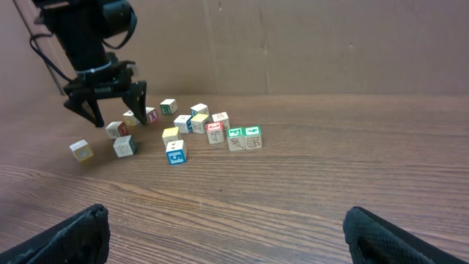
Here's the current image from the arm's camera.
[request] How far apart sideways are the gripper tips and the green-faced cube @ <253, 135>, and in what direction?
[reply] Right: 34 mm.
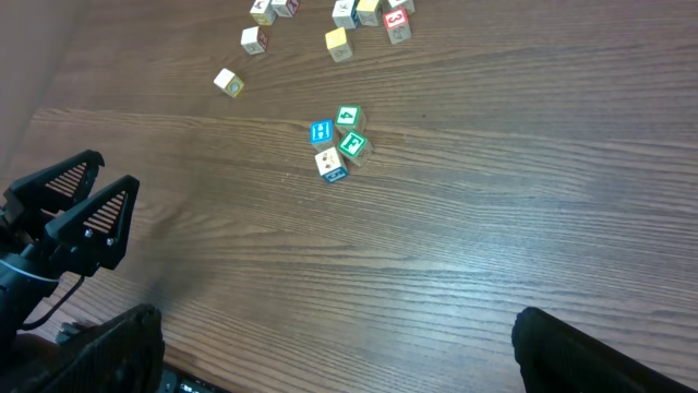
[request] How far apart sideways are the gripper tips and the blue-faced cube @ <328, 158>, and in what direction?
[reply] Left: 24 mm.
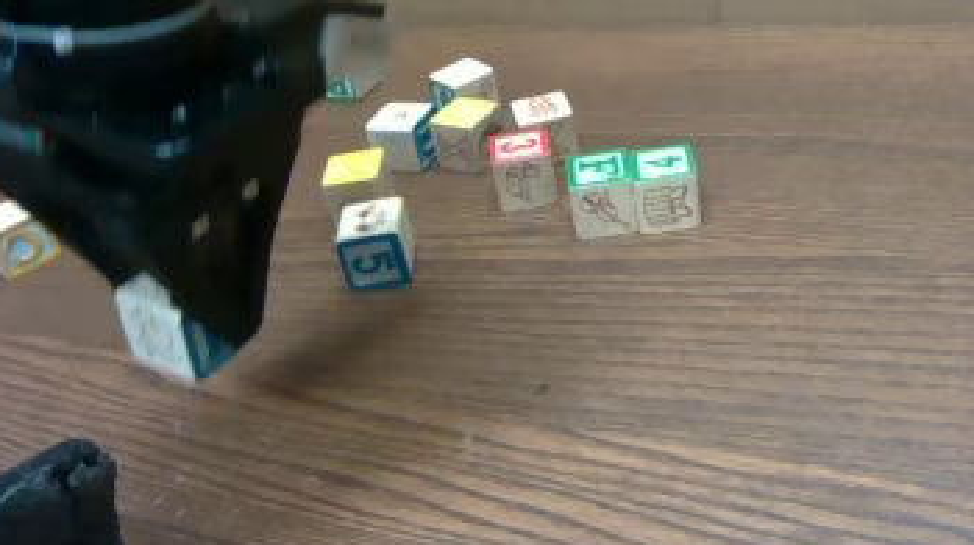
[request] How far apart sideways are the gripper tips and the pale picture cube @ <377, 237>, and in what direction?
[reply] Left: 99 mm.
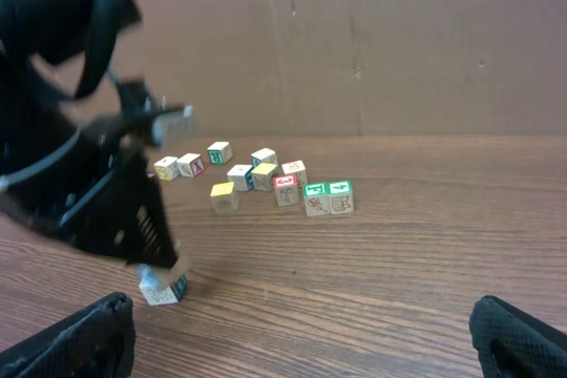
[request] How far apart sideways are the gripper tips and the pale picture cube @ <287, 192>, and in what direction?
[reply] Left: 34 mm.
